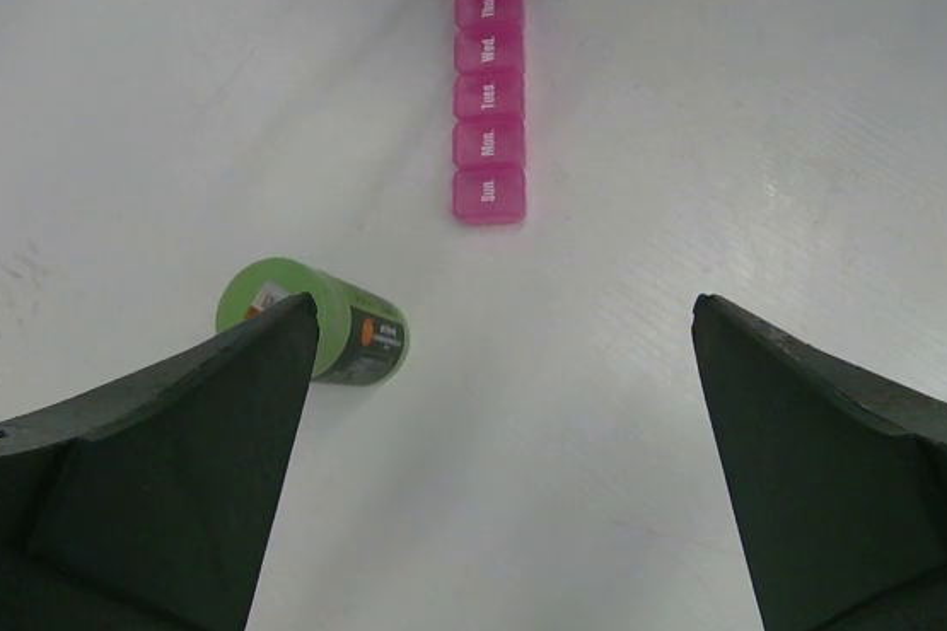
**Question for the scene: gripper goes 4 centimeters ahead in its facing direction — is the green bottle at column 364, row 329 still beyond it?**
yes

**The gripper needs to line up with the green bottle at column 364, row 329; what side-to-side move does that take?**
left by 6.5 centimeters

